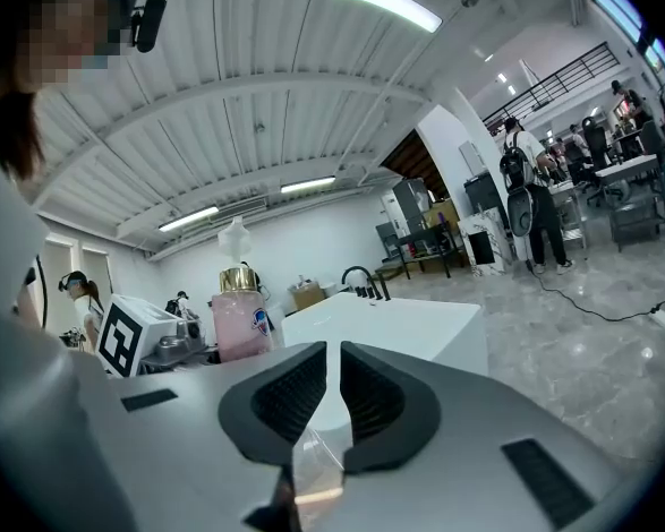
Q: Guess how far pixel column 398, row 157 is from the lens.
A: about 11 ft
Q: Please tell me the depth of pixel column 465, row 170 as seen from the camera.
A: about 8 ft
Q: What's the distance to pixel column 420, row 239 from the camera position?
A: about 9 ft
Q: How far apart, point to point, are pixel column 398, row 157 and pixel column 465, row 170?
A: about 5 ft
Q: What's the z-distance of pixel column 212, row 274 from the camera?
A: about 11 ft
